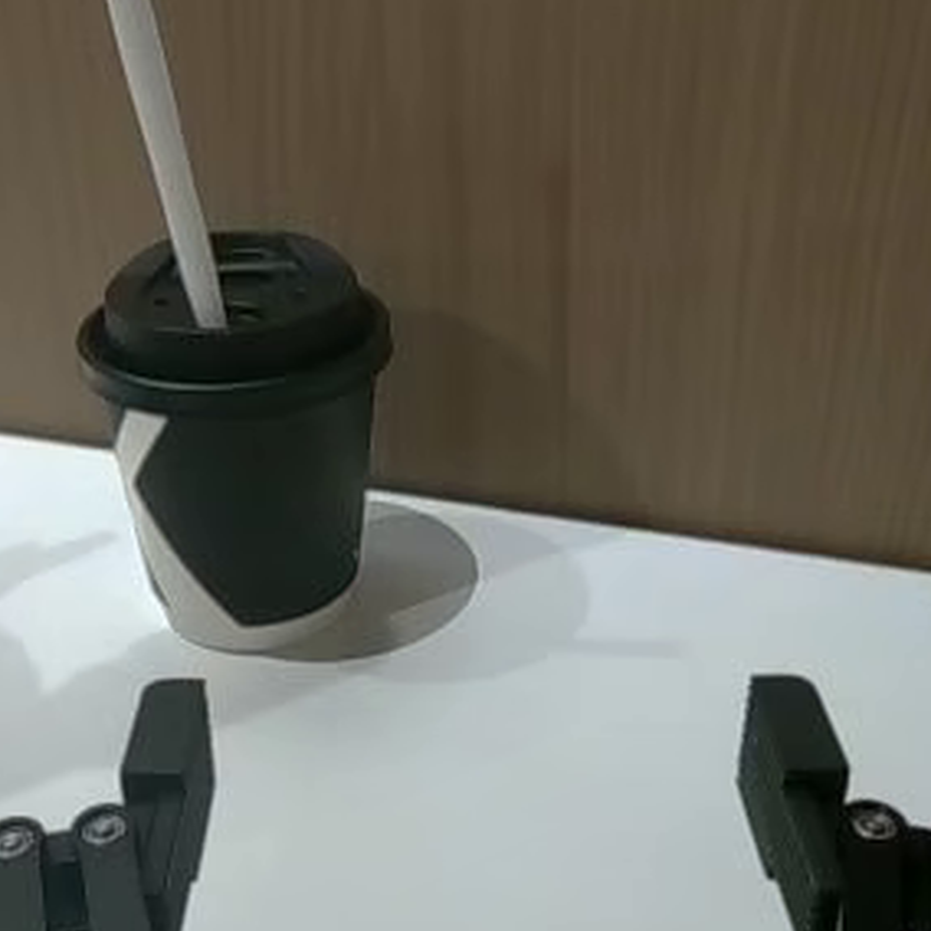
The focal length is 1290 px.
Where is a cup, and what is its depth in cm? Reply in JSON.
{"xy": [247, 417], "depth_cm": 33.9}
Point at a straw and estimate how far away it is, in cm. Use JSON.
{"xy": [132, 8], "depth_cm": 29.7}
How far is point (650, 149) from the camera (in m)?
0.390
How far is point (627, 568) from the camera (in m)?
0.426
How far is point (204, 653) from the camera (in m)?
0.391
